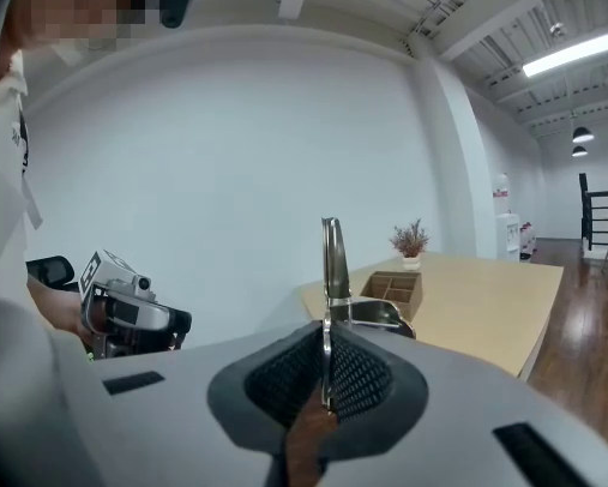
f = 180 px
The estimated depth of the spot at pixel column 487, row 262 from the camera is 66 cm.
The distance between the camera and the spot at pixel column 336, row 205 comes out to 108 cm.
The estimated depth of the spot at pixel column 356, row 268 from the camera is 114 cm.
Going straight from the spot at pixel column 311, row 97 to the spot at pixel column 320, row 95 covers 8 cm.
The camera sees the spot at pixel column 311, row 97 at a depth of 99 cm.
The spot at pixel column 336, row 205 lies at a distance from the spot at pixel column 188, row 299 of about 101 cm.
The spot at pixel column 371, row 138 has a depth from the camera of 110 cm.
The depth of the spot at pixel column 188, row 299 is 94 cm.
